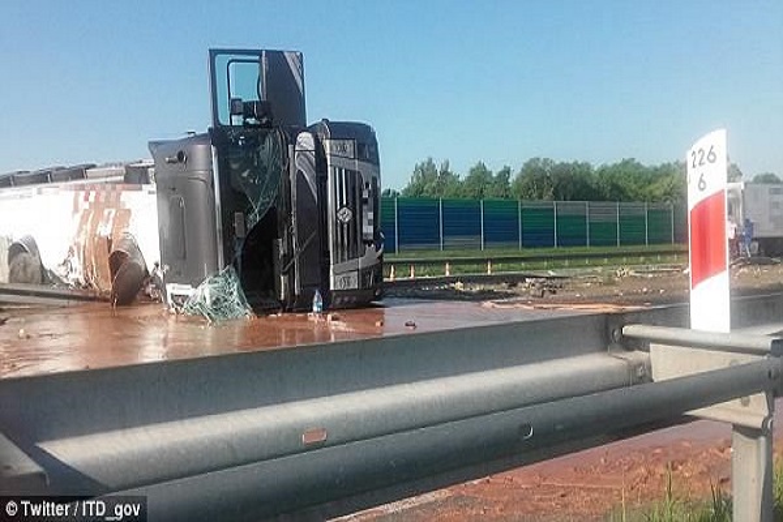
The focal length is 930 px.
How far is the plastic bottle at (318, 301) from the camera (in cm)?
591.0
